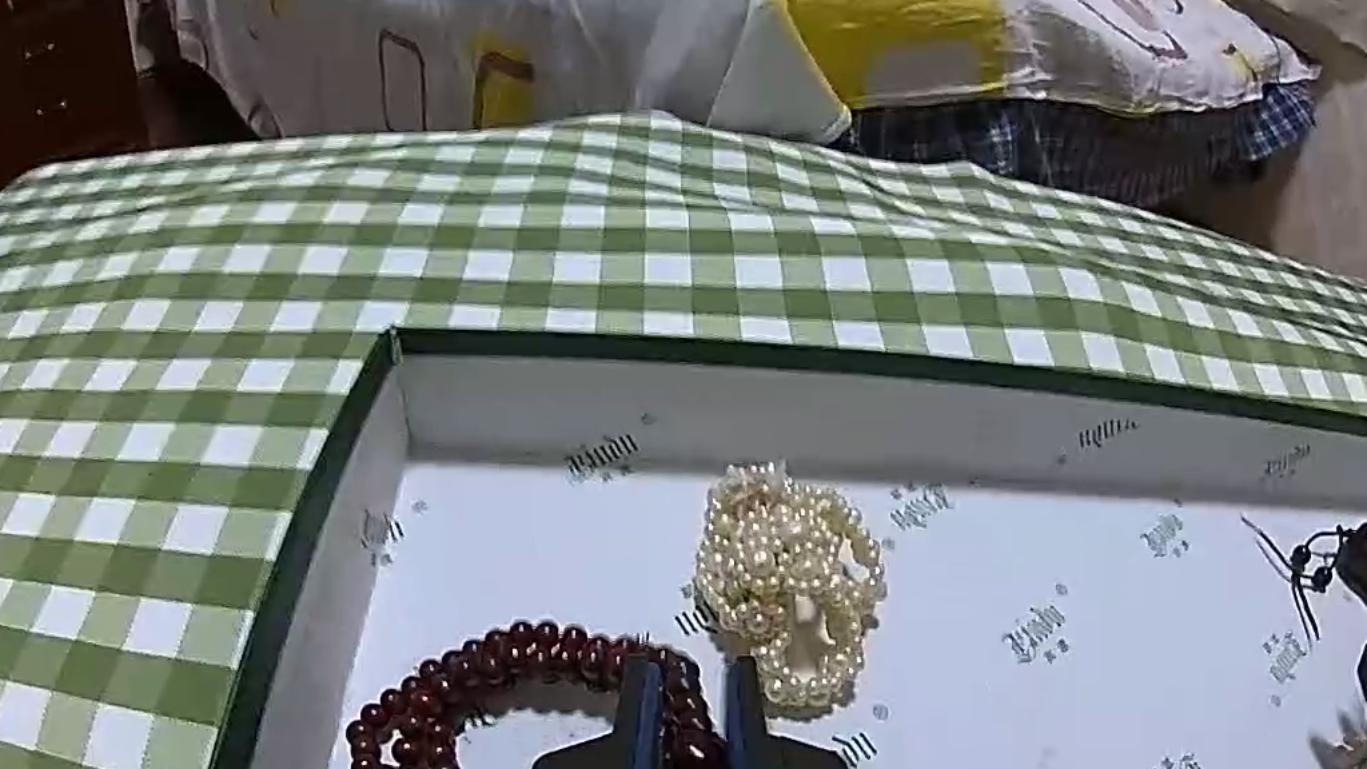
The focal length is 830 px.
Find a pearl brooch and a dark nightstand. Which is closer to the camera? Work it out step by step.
Pearl brooch: at (792, 573), depth ≈ 15.3 cm
Dark nightstand: at (58, 108), depth ≈ 130.1 cm
Compare the depths: 15.3 < 130.1
Answer: pearl brooch
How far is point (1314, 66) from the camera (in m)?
1.061
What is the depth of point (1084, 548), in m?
0.190
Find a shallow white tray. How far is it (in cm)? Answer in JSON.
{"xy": [1095, 688], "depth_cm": 16.1}
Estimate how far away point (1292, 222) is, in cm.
127.7
